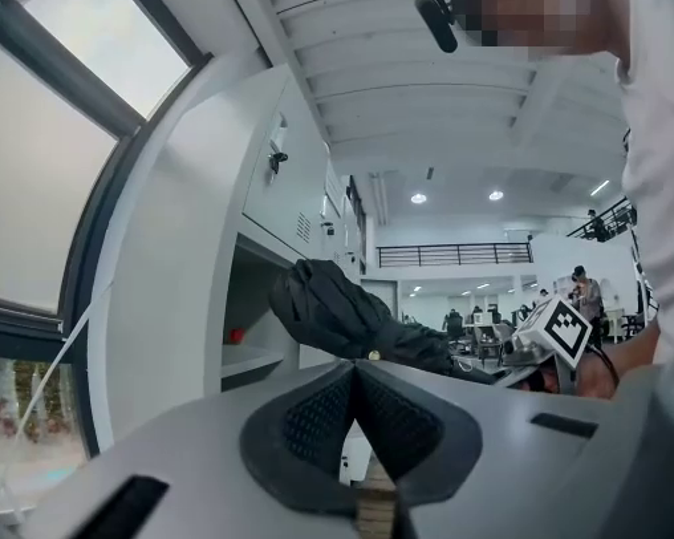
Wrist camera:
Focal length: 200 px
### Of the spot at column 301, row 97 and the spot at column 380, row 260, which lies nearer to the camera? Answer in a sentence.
I'd say the spot at column 301, row 97.

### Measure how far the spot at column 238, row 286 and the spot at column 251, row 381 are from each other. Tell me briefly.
About 29.1 cm, straight-line.

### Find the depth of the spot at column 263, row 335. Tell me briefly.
53.7 cm or so.

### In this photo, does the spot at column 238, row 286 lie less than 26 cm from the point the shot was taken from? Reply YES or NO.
NO.

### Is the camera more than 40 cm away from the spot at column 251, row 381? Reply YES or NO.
YES.

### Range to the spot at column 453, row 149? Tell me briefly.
Looks like 156.2 cm.

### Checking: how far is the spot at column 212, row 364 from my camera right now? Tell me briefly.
23.2 cm.

